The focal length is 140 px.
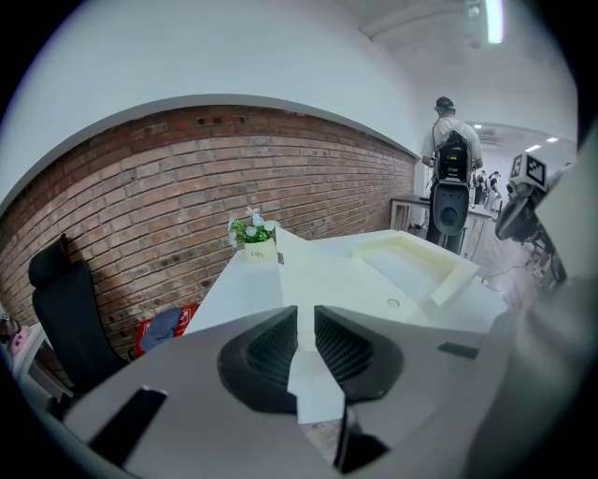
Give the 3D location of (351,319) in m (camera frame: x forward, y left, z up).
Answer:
(0.082, -0.032, -0.053)

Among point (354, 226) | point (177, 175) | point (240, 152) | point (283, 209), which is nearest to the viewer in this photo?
point (177, 175)

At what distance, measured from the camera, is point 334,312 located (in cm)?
9.6

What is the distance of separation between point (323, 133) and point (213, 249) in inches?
39.59

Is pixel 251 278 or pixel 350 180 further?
pixel 350 180

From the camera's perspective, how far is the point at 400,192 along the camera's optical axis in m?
1.879

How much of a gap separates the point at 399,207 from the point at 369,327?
2271mm

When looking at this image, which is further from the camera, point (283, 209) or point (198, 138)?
point (283, 209)

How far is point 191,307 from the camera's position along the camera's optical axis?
22.73 inches

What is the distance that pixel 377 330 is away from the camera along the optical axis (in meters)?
0.063

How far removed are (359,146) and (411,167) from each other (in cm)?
187.7

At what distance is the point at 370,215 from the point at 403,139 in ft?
3.795

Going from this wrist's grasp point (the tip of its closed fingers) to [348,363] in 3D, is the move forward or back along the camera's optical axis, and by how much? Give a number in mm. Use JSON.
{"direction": "back", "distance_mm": 45}

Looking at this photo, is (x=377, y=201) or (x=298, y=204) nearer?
(x=298, y=204)

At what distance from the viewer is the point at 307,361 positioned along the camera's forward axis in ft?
0.650

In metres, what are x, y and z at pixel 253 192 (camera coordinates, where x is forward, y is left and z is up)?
(0.693, 0.252, 0.241)

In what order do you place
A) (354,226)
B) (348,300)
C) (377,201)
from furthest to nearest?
1. (377,201)
2. (354,226)
3. (348,300)

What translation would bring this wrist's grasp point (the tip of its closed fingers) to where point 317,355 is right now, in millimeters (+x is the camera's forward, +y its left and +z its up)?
(96, -18, -154)

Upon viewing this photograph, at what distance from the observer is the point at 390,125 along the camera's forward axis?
1105 mm

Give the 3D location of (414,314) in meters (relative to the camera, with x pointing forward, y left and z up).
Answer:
(0.236, -0.242, -0.165)

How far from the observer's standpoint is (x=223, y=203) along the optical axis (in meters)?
0.619

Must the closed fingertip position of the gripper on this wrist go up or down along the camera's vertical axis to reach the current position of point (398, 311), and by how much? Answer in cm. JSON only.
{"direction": "down", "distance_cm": 10.6}

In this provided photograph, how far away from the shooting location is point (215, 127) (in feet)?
1.624

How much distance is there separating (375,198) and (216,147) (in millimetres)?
1496

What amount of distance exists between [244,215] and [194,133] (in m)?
0.465

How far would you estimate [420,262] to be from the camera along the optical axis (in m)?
0.387

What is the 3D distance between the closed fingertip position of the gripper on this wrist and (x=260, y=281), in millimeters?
353
